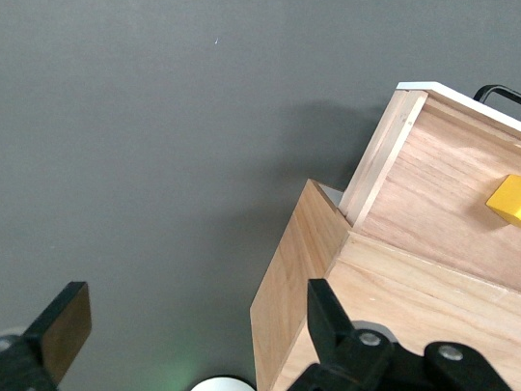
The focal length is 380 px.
Prompt: What direction, left or right, puts the gripper in line with the block at pixel (510, 202)?
Response: right

Prompt: The drawer at pixel (452, 188): how do the jaws need to move on all three axes to get there (cm)? Count right and down and forward as positive.
Response: [29.8, -0.4, 30.4]

